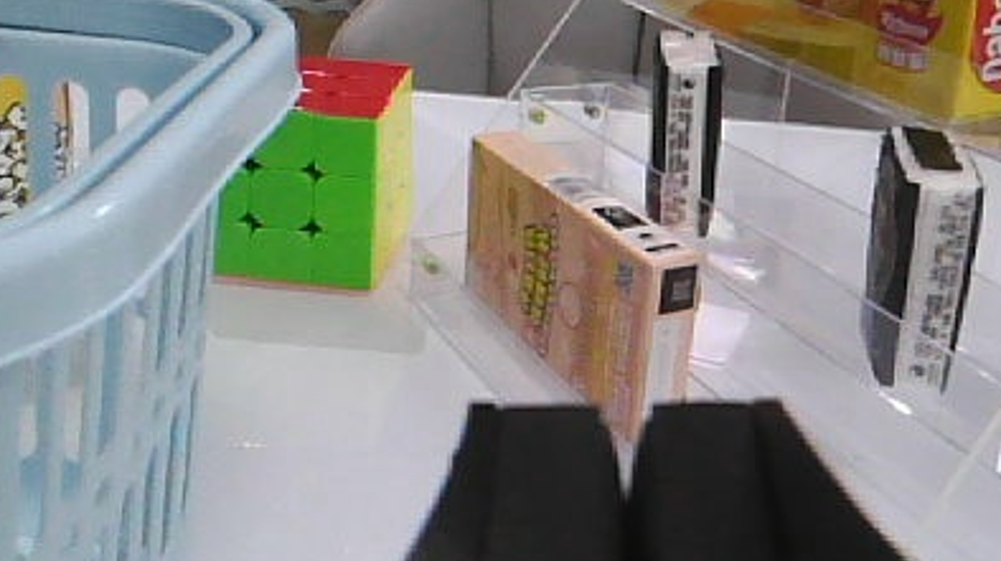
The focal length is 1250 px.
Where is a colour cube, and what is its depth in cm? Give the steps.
Pixel: (316, 211)
Endpoints: (309, 282), (329, 59)
Apparent size = sqrt((329 - 309)^2 + (282 - 59)^2) = 224 px
True size: about 11.5 cm
Depth = focal length * true size / apparent size = 1250 * 11.5 / 224 = 64.2 cm
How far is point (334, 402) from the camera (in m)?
0.516
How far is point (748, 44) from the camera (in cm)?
53.7
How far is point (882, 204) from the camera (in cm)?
41.6
